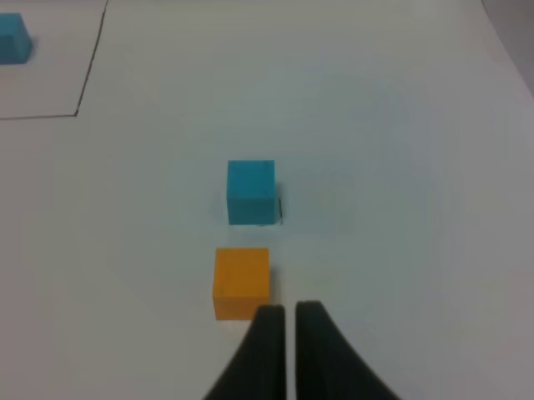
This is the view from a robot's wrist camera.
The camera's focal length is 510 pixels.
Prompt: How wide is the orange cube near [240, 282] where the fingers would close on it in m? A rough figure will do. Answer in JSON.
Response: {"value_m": 0.04}

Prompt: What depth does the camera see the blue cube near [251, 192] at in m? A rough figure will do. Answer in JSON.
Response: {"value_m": 0.42}

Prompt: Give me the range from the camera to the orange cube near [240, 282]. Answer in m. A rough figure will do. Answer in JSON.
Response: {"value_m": 0.37}

